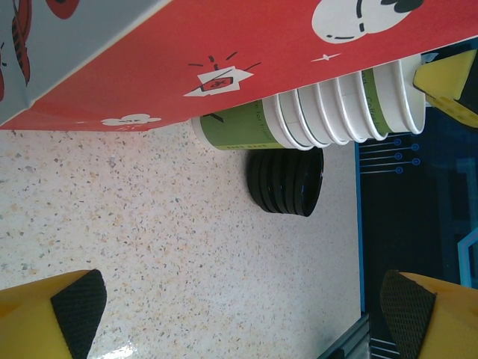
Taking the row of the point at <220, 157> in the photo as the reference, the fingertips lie below it.
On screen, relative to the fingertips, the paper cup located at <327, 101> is higher.
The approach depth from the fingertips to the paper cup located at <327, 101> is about 14.3 centimeters.
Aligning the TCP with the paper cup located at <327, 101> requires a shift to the right.
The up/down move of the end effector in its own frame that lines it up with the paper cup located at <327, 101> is 2.8 centimeters up.
